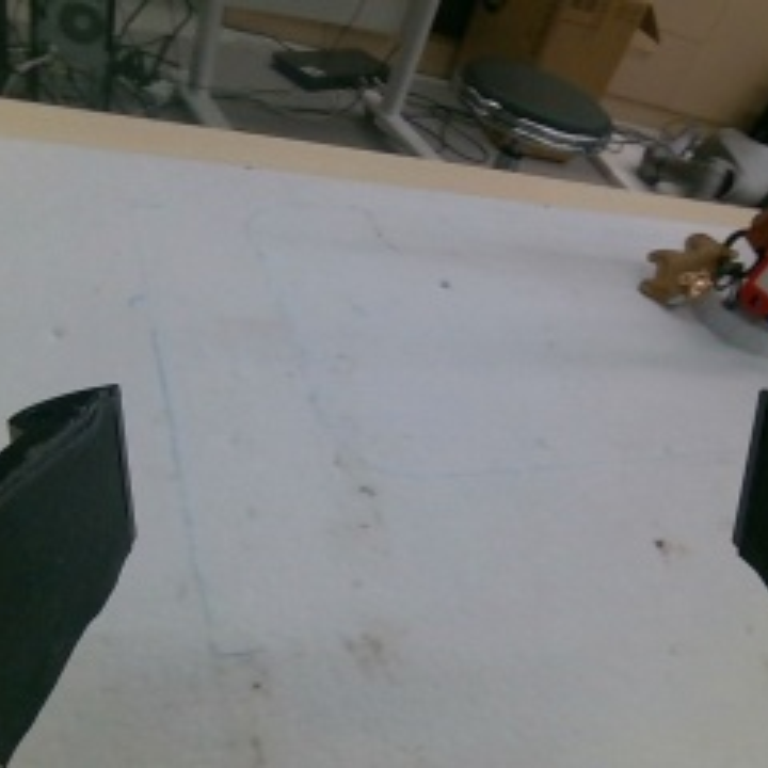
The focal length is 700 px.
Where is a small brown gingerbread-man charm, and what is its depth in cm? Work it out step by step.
Position in the image: (692, 267)
Endpoints: (654, 297), (713, 238)
Size in the image = √((713 − 654)² + (297 − 238)²) = 83 px
Actual size ≈ 5.1 cm
Depth = focal length × actual size ÷ size in the image = 700 × 5.1 ÷ 83 = 43.0 cm
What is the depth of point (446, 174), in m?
0.49
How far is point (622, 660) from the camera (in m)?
0.22
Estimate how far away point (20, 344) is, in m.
0.23
